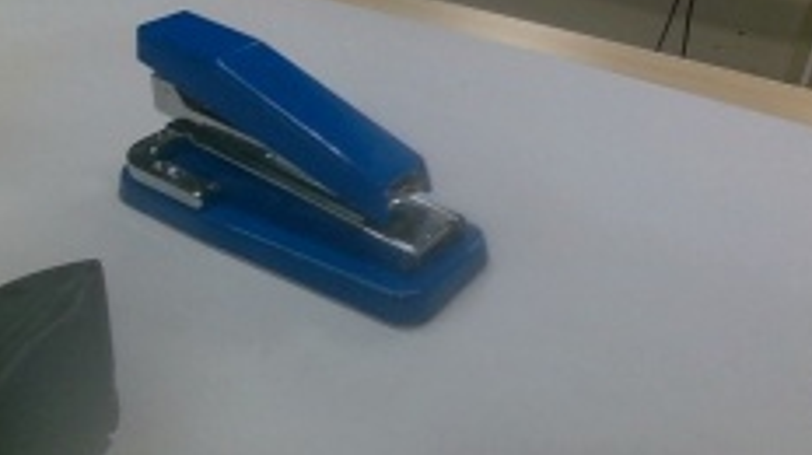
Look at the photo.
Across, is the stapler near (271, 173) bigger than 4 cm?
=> yep
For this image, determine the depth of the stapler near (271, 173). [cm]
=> 24.8 cm
